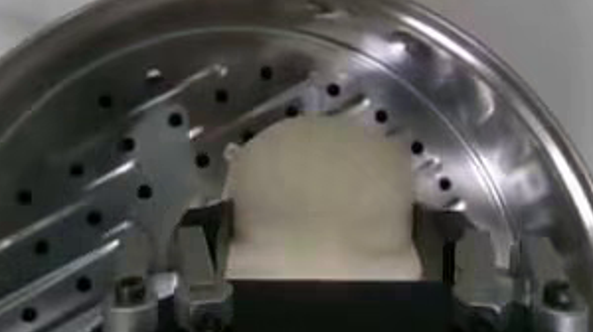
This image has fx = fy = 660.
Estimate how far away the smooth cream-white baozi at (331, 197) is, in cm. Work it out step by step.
True size ≈ 6.4 cm
Endpoints: (232, 197), (414, 197)
Apparent size = 414 - 232 = 182 px
Distance = focal length × true size / apparent size = 660 × 6.4 / 182 = 23.2 cm
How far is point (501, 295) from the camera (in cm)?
15.4
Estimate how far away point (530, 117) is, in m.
0.27
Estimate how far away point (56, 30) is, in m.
0.24
